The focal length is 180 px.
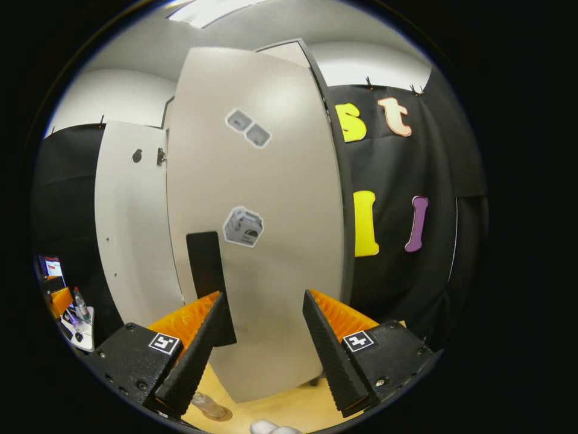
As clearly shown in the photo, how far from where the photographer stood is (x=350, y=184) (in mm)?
286

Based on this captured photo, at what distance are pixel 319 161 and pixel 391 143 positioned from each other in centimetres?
67.1

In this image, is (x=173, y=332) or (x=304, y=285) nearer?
(x=173, y=332)

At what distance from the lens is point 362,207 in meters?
0.74

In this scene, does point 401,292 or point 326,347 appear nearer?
point 326,347

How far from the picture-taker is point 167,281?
0.44 m

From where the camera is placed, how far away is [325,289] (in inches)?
11.07

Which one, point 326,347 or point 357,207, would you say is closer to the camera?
point 326,347

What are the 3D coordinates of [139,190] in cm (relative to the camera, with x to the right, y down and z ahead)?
(-41.9, -9.9, 38.1)

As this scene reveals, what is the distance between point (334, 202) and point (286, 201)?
79mm

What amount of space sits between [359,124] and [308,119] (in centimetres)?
62.6

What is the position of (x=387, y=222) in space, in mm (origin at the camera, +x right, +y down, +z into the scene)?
(436, 14, 704)

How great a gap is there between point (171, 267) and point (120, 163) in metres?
0.41

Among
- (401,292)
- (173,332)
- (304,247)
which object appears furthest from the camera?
(401,292)

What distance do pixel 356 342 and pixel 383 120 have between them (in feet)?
3.24

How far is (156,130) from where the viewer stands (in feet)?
1.35

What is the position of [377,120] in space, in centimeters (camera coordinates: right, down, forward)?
(47.1, -55.0, 67.6)

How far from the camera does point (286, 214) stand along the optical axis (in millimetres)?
261

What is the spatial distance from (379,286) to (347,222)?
0.65 metres

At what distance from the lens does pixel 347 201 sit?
283 mm

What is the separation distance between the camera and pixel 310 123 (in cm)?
27.7

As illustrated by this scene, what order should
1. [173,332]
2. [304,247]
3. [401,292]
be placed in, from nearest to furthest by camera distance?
[173,332] → [304,247] → [401,292]

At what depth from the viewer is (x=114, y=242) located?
294 mm
